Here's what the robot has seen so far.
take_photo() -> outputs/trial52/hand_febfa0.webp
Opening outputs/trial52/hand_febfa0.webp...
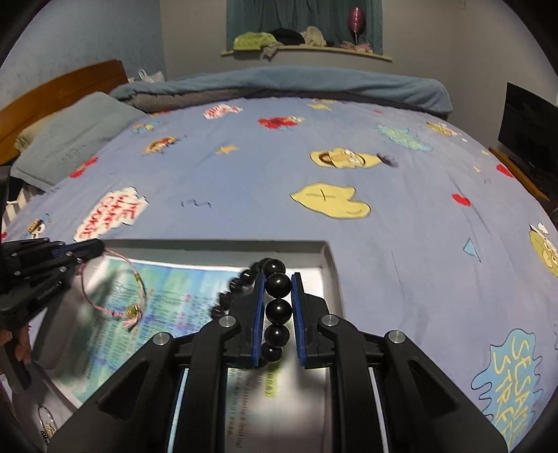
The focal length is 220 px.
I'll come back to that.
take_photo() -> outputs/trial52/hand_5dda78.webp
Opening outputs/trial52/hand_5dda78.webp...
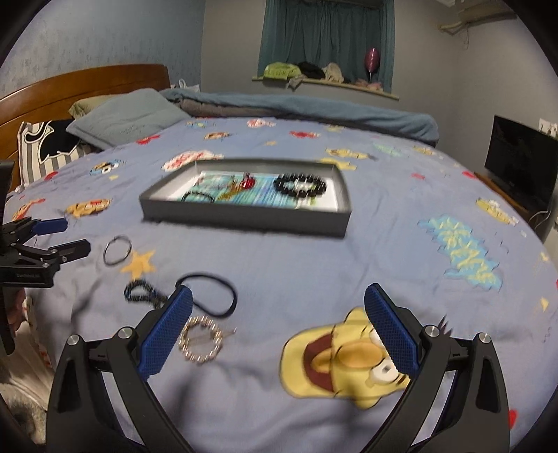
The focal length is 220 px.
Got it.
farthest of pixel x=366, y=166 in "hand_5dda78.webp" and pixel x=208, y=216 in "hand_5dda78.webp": Pixel x=366, y=166 in "hand_5dda78.webp".
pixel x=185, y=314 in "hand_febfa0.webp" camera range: 16.7 cm.
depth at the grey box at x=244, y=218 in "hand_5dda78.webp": 25.4 cm.
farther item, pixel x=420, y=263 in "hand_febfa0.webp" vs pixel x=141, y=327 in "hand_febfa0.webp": Pixel x=420, y=263 in "hand_febfa0.webp".
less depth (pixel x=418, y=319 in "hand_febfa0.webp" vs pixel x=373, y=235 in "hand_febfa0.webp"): Pixel x=418, y=319 in "hand_febfa0.webp".
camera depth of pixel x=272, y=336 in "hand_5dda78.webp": 15.1 cm.
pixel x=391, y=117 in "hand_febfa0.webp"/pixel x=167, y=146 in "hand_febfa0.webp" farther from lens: Pixel x=391, y=117 in "hand_febfa0.webp".
